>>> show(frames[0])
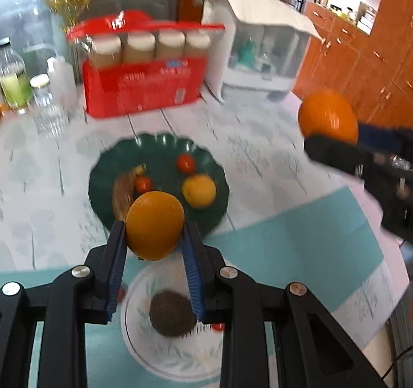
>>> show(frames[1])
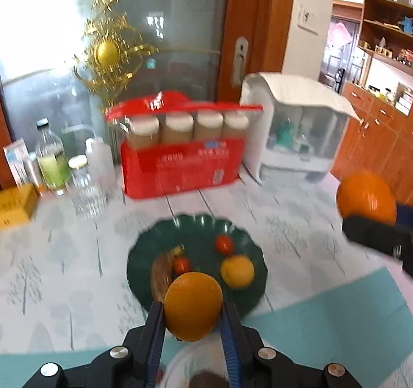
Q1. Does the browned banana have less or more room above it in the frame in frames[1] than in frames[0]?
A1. more

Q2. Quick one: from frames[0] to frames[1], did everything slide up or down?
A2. down

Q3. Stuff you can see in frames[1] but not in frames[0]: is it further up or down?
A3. up

